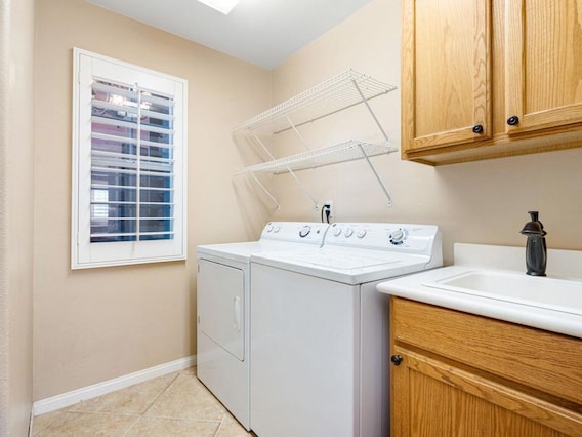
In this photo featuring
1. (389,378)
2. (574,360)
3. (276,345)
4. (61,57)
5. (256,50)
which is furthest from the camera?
(256,50)

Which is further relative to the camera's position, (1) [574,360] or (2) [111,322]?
(2) [111,322]

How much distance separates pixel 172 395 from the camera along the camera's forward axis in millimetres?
1971

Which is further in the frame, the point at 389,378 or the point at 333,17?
the point at 333,17

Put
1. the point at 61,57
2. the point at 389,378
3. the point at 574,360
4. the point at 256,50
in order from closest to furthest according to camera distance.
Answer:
1. the point at 574,360
2. the point at 389,378
3. the point at 61,57
4. the point at 256,50

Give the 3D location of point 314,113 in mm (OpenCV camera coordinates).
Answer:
(175, -799, 2301)

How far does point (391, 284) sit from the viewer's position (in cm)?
109

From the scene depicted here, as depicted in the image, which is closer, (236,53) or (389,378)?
(389,378)

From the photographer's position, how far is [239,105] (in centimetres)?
262

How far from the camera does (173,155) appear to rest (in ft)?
7.29

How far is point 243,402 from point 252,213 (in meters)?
1.49

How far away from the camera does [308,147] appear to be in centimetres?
241

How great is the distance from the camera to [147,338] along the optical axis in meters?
2.15

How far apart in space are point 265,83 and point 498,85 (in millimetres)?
2119

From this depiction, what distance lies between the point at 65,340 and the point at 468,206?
2412 mm

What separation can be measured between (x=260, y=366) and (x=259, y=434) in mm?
350

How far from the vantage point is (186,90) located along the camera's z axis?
2.30 metres

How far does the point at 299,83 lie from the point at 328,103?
1.80 ft

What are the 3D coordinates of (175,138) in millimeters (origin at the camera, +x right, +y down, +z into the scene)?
(-846, -583, 2232)

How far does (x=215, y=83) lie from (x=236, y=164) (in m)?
0.67

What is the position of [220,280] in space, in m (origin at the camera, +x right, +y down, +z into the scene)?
(-0.43, 0.38, 1.85)

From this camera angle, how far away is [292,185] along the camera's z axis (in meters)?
2.60

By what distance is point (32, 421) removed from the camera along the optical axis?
5.59ft
